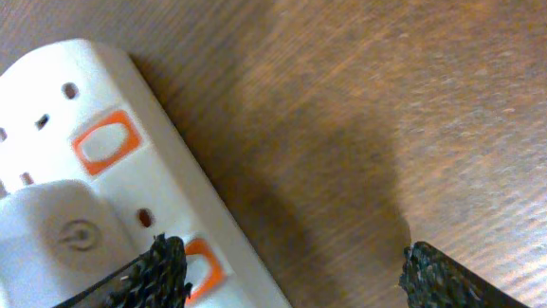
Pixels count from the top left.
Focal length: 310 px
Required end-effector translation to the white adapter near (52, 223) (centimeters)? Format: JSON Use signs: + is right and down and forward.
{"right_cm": -6.9, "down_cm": -1.5, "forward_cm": -0.4}
